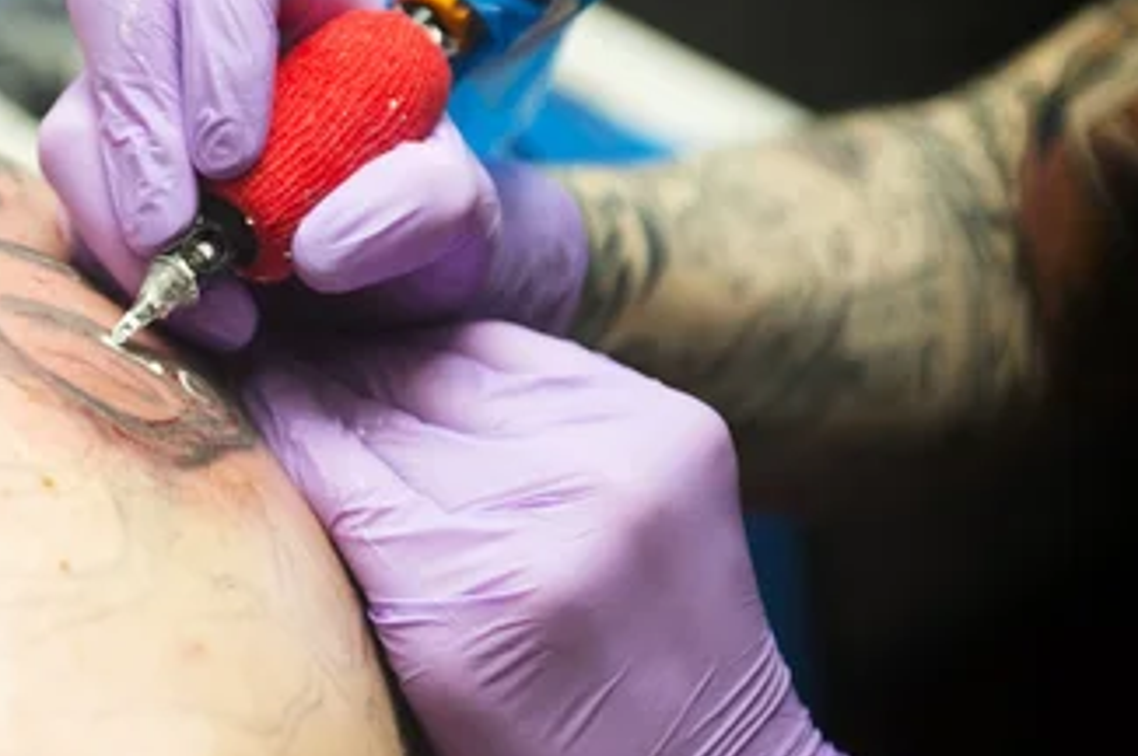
Could you estimate how far the tattoo machine is from the camera? Give it in cm. Answer: 46.1 cm
